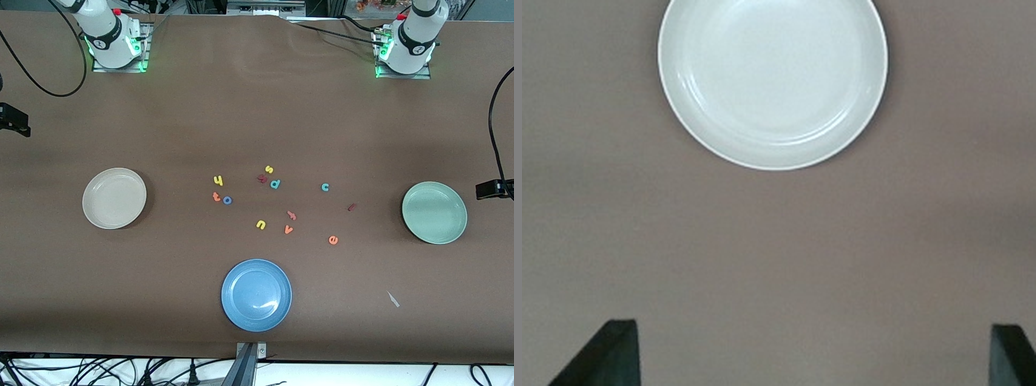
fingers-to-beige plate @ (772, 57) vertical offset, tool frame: Up: 7.1 cm.
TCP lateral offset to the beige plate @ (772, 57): Left: 6.4 cm.
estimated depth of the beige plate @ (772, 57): 53.9 cm.
